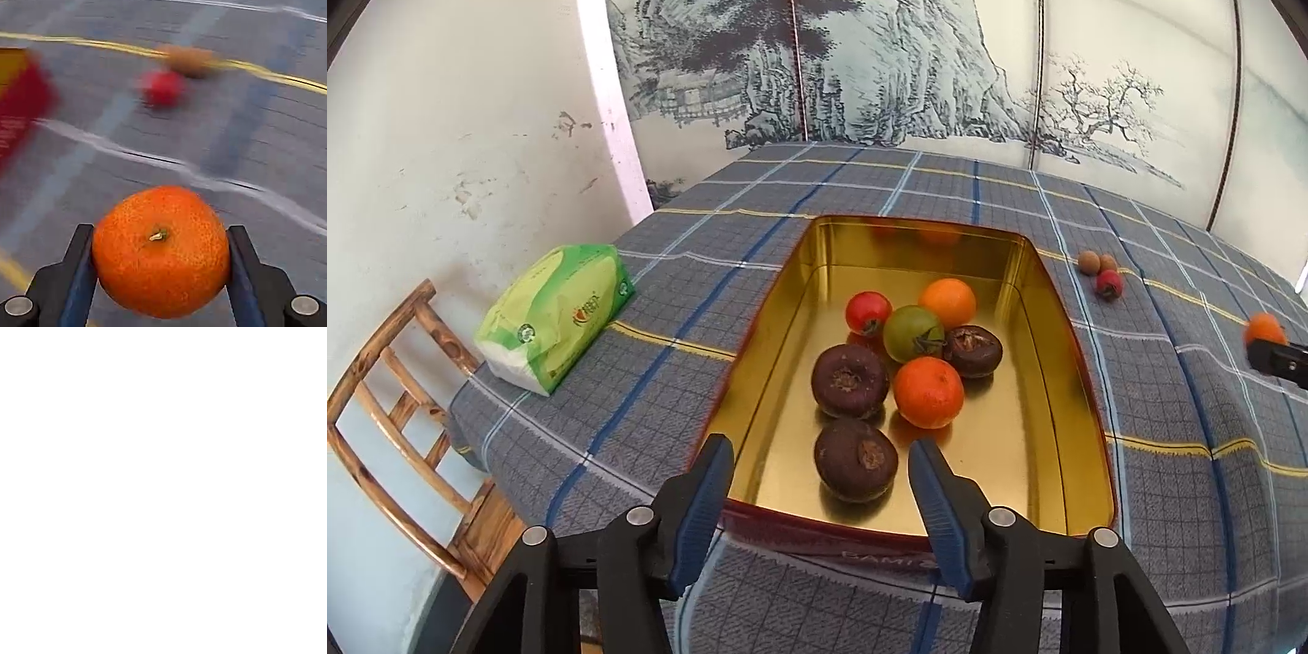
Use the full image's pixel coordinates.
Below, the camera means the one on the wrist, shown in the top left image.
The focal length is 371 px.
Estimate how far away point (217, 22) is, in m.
0.36
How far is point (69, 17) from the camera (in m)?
0.45
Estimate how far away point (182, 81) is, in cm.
29.8
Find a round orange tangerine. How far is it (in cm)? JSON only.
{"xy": [162, 249], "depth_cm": 9.5}
